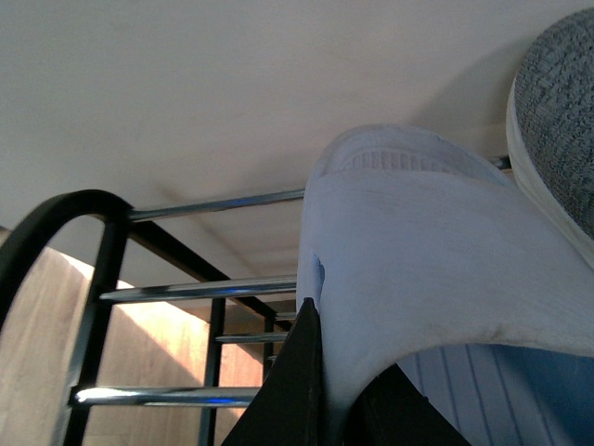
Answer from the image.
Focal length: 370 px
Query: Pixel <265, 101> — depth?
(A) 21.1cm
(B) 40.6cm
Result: A
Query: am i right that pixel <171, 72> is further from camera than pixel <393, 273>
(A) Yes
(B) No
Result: A
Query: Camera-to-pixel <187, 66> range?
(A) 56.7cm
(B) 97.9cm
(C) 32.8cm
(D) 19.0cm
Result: D
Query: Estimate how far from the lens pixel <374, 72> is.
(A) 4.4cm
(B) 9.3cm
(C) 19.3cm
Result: C
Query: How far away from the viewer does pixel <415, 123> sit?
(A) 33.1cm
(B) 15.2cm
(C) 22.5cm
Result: C
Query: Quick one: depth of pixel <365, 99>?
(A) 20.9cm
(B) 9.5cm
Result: A
